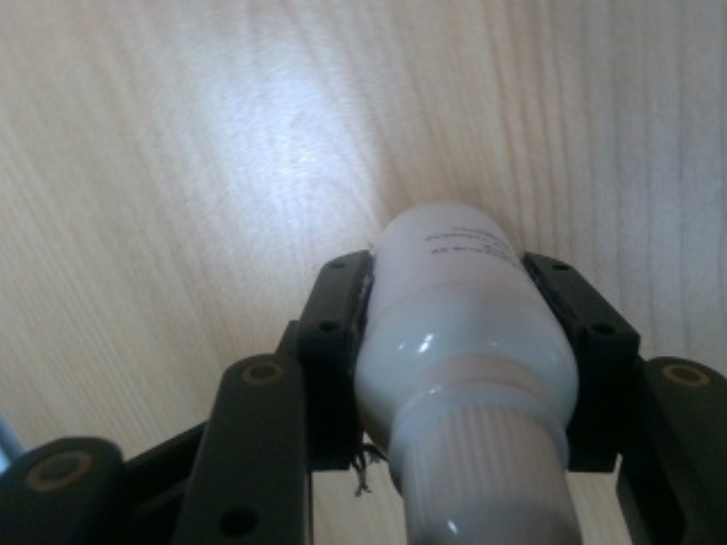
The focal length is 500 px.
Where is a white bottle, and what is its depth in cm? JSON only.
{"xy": [466, 364], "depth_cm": 6.5}
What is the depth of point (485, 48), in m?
0.109
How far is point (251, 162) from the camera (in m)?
0.122
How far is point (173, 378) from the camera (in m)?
0.148
